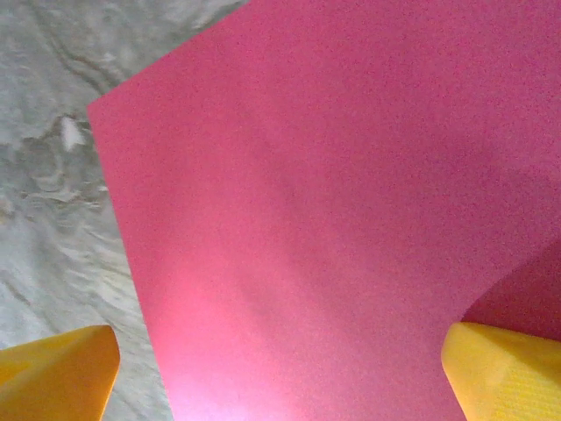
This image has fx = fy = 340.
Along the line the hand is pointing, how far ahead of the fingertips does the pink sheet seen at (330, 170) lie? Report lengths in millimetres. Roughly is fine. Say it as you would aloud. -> twenty-eight millimetres
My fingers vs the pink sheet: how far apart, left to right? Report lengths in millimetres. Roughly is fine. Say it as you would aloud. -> right by thirteen millimetres
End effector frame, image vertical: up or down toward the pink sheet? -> up
